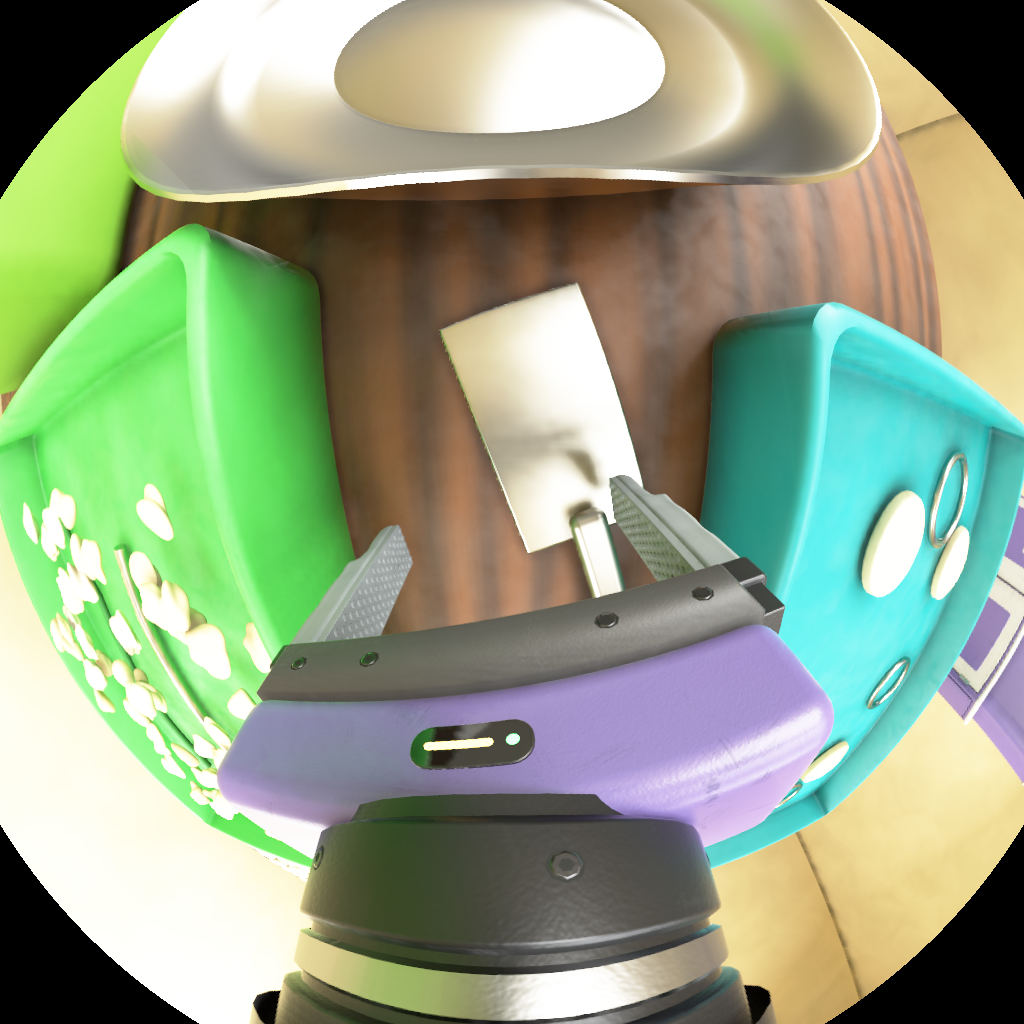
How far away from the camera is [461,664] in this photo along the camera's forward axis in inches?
2.51

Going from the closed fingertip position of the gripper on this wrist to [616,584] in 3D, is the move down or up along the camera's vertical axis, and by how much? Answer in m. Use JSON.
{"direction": "down", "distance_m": 0.037}

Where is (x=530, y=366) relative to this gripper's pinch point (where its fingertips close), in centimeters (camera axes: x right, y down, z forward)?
(1.3, -8.1, -0.7)

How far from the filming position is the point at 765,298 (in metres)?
0.163

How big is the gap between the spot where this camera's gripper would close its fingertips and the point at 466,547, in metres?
0.046

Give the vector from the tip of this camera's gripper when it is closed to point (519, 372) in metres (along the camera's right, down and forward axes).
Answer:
(0.007, -0.078, -0.006)

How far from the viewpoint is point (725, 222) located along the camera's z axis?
146mm

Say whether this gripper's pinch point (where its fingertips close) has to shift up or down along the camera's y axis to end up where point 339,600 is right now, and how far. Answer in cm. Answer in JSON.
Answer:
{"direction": "down", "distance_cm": 2.7}

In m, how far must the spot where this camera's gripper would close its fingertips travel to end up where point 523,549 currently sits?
0.041

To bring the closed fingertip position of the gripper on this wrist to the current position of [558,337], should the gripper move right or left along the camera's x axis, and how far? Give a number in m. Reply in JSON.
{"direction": "right", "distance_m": 0.027}

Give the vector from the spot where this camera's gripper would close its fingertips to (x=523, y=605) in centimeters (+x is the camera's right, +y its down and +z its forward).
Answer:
(1.1, 5.7, 5.0)

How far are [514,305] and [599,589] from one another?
0.542 ft

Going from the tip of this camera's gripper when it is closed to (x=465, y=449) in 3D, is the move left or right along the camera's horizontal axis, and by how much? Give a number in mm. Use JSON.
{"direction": "left", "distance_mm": 23}

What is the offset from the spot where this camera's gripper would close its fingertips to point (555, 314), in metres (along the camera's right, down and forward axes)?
(0.026, -0.108, -0.017)

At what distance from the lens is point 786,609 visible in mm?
230

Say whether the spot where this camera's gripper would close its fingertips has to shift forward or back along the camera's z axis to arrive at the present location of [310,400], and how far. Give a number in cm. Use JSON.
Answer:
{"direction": "back", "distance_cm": 2.2}

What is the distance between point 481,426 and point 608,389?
72mm

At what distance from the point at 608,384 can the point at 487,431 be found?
7.0 centimetres

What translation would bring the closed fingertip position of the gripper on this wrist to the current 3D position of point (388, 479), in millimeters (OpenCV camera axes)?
(-70, -24, 19)

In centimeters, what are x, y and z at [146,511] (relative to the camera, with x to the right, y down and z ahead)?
(-21.8, 0.0, 13.7)
